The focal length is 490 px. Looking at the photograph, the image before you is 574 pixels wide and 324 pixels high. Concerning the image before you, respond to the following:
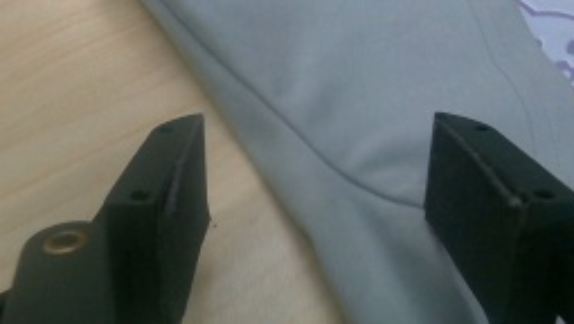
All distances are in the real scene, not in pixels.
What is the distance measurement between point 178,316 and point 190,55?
0.282ft

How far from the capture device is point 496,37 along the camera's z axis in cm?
16.5

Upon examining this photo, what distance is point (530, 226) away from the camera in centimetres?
7.2

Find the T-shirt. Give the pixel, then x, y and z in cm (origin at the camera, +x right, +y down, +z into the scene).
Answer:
(334, 43), at (1.5, -3.8, 15.7)

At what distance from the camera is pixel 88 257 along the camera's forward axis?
64 millimetres

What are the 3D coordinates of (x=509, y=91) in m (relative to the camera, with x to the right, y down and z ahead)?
(0.069, -0.022, 0.153)

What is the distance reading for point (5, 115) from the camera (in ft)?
0.446

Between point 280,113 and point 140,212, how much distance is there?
7.1cm

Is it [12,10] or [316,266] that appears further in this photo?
[12,10]

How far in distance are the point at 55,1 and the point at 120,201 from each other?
119mm

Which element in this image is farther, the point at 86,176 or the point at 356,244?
the point at 86,176

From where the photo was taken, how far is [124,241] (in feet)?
0.235

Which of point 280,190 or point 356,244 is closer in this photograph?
point 356,244

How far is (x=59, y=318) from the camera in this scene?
0.055 m

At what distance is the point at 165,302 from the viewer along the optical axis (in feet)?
0.246

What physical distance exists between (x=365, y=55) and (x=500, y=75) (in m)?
0.044

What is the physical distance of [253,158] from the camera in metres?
0.136

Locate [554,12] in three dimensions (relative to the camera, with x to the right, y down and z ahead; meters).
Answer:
(0.095, -0.053, 0.171)
